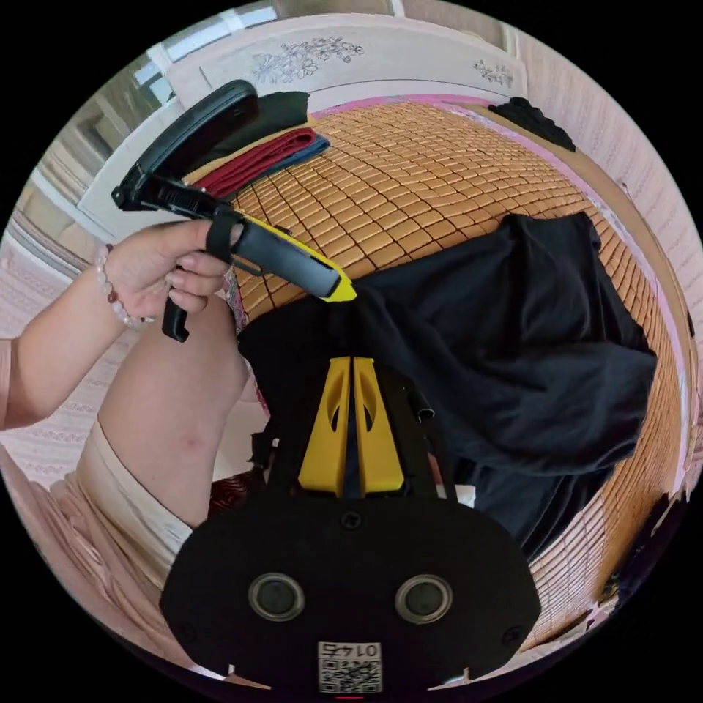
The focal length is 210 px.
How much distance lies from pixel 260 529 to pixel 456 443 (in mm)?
167

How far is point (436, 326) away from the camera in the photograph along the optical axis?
0.620 ft

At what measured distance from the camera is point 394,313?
193mm

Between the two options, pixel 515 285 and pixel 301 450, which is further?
pixel 515 285

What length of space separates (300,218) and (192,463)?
1.196ft

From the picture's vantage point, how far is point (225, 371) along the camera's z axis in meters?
0.247

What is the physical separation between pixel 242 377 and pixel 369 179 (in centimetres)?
36.4

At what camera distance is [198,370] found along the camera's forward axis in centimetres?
21.4

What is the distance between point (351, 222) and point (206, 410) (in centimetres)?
31.0

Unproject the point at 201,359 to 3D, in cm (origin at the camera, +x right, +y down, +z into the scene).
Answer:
(-19.2, 0.0, 21.9)

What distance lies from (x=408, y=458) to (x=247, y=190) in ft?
1.660

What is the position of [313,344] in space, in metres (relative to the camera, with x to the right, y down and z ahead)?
(-0.040, -0.014, 0.201)

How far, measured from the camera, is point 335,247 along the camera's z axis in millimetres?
228

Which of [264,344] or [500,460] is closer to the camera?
[500,460]

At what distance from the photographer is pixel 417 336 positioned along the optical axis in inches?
7.25

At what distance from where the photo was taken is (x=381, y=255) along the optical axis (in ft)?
0.707

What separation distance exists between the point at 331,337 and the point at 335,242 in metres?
0.129

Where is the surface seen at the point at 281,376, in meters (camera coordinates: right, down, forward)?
(-0.075, 0.018, 0.206)

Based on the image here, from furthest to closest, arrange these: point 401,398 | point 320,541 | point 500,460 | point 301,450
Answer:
point 500,460 > point 401,398 > point 301,450 > point 320,541

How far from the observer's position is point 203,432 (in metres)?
0.217

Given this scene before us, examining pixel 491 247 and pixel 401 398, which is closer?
pixel 401 398

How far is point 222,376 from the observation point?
243 millimetres

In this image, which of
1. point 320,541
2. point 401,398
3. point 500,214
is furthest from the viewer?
point 500,214
